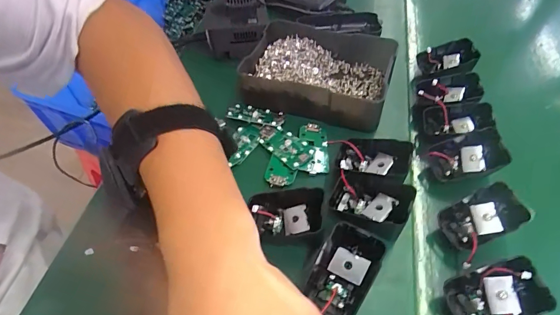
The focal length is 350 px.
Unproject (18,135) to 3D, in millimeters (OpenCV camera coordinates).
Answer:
(-447, -36, 650)

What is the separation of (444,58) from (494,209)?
0.752 feet

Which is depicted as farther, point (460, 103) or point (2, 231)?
point (460, 103)

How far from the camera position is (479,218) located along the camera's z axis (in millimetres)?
299

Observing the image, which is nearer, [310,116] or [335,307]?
[335,307]

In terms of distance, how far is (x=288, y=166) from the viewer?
0.349m

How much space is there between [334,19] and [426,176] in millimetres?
252

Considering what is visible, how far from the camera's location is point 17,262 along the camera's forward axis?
13.10 inches

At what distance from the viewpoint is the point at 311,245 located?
299mm

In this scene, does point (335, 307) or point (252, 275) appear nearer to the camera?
point (252, 275)

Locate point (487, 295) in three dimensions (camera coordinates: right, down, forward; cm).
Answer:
(16.3, 10.8, 25.8)

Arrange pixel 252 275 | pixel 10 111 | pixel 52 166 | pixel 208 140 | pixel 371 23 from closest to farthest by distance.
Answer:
1. pixel 252 275
2. pixel 208 140
3. pixel 371 23
4. pixel 10 111
5. pixel 52 166

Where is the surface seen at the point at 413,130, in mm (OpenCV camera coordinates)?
(160, -32, 410)

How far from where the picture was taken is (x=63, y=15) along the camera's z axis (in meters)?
0.251

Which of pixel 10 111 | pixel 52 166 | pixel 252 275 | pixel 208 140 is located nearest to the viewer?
pixel 252 275

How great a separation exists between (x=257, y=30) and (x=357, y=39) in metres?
0.120

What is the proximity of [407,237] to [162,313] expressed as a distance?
0.205 m

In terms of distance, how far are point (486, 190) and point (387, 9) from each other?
0.372 meters

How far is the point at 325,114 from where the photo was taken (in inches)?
15.18

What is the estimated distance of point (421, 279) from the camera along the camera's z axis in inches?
11.30

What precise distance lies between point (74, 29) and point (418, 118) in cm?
33.6

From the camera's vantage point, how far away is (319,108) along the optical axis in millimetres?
382

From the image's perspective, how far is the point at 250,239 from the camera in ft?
0.721
